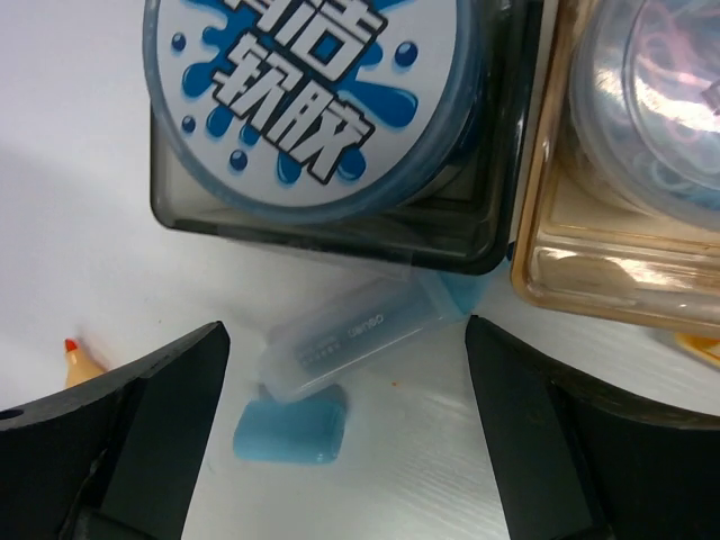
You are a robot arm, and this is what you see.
(1) Jaw opening for the light blue highlighter at (x=300, y=432) (cm)? Use a full sentence.
Solution: The breadth of the light blue highlighter at (x=300, y=432) is about 2.2 centimeters.
(2) Guess how far the light blue highlighter at (x=300, y=432) is from the lens. In cm, please. Use a full sentence.
Solution: Looking through the camera, the light blue highlighter at (x=300, y=432) is about 16.8 centimeters away.
(3) Along its longest axis, how long is the light blue highlighter at (x=300, y=432) (cm)? Use a full sentence.
Solution: In the real world, the longest dimension of the light blue highlighter at (x=300, y=432) is about 4.0 centimeters.
